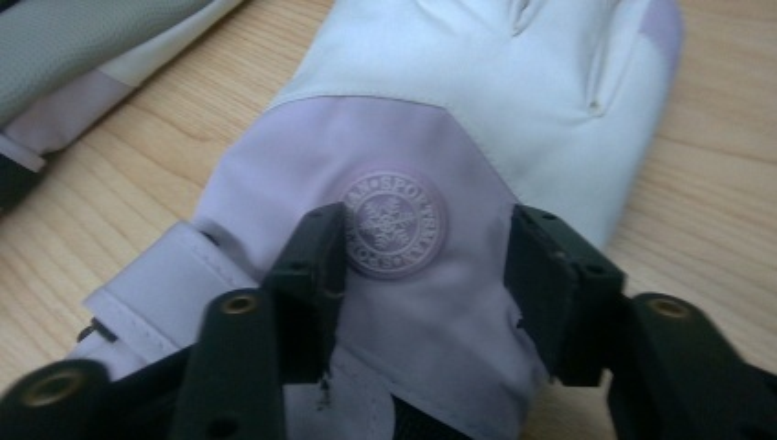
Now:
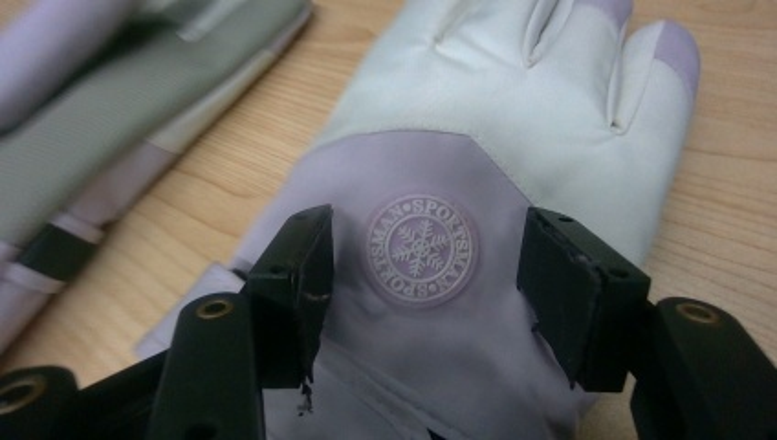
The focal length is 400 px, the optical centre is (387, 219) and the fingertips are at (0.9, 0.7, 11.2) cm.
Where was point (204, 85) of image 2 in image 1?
[164, 16]
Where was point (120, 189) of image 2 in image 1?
[67, 118]
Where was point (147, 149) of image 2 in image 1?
[99, 78]
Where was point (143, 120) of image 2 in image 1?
[97, 45]
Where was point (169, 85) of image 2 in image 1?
[125, 11]
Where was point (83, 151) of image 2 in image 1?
[22, 70]
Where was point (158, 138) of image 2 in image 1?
[112, 68]
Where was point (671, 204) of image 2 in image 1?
[631, 190]
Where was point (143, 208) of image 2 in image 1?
[92, 140]
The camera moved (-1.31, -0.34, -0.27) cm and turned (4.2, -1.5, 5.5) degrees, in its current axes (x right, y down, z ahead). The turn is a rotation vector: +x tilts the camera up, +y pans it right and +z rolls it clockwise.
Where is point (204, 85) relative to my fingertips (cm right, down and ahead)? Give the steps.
Same point in image 1: (164, 16)
Lens distortion: small
With the camera's turn undone = (164, 16) rotated by (-4.2, 1.5, -5.5) degrees = (168, 75)
Disparity in x = 168 - 204 = -36 px
Pixels from centre = 168 - 387 = -219 px
Depth = (focal length · move right - pixels from centre · move ahead) / disparity = (400 · (-1.31) - (-219) · (-0.27)) / (-36) = (-524 - 59.13) / (-36) = -583.13 / (-36) = 16.2 cm
Right of the camera = (x - centre x) · depth / focal length = (204 - 387) · 16.2 / 400 = -7.4 cm
Down from the camera = (y - centre y) · depth / focal length = (85 - 219) · 16.2 / 400 = -5.4 cm
Offset = (right, down, depth) - fingertips = (-7.4, -5.4, 16.2) - (0.9, 0.7, 11.2) = (-8.3, -6.1, 5.0) cm
Would the fingertips close on that exact spot? no
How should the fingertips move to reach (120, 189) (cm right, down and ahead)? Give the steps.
Same point in image 1: (67, 118)
Lens distortion: small
With the camera's turn undone = (67, 118) rotated by (-4.2, 1.5, -5.5) degrees = (81, 180)
Disparity in x = 81 - 120 = -39 px
Pixels from centre = 81 - 387 = -306 px
Depth = (focal length · move right - pixels from centre · move ahead) / disparity = (400 · (-1.31) - (-306) · (-0.27)) / (-39) = (-524 - 82.62) / (-39) = -606.62 / (-39) = 15.6 cm
Right of the camera ≈ -10.6 cm
Down from the camera ≈ -1.2 cm
Offset = (right, down, depth) - fingertips = (-10.6, -1.2, 15.6) - (0.9, 0.7, 11.2) = (-11.5, -1.9, 4.4) cm
Would the fingertips close on that exact spot? no
